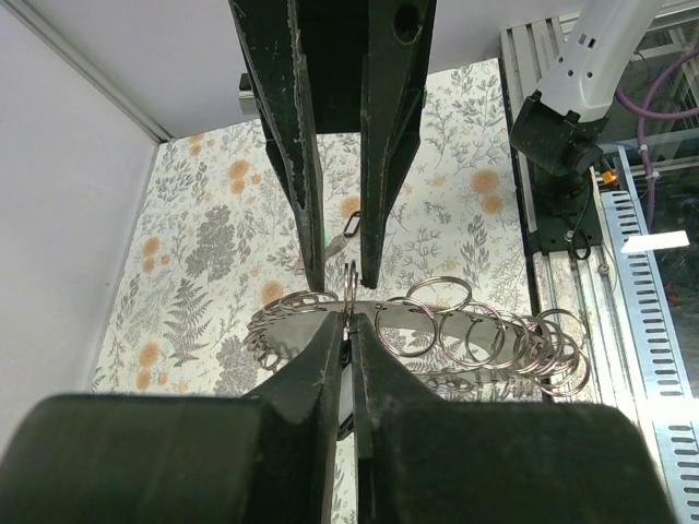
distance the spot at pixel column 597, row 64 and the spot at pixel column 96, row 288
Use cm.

83.0cm

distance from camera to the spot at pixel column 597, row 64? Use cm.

38.7cm

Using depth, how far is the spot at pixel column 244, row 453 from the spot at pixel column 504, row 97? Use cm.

72.3cm

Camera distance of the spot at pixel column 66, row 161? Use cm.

74.4cm

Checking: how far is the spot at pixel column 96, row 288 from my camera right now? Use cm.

77.6cm

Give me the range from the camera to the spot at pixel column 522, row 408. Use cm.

3.5cm

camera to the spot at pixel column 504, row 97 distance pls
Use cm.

65.4cm

